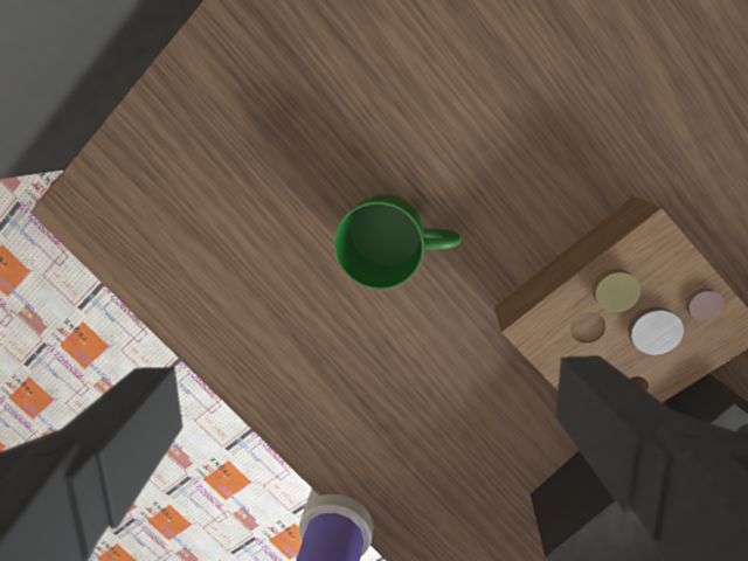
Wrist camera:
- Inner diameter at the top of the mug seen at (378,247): 7 cm
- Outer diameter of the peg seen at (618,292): 3 cm
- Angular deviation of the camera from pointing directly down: 20°
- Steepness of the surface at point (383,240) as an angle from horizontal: 0°
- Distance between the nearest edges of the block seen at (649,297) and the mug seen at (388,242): 8 cm
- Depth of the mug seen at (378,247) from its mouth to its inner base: 6 cm
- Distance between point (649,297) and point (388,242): 23 cm
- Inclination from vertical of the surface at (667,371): 90°
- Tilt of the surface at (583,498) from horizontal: 90°
